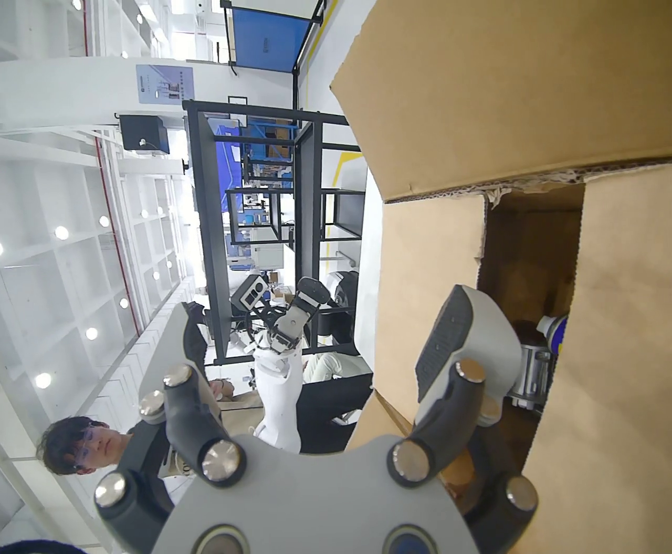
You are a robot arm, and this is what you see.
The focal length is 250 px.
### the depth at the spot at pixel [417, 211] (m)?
0.204 m.

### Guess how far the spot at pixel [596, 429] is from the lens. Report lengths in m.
0.099 m.

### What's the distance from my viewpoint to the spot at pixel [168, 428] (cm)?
6.5 cm.

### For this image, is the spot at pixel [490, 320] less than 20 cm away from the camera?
Yes.

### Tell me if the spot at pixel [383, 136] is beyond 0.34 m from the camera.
No.

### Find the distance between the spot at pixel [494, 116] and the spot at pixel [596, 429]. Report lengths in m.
0.146 m.

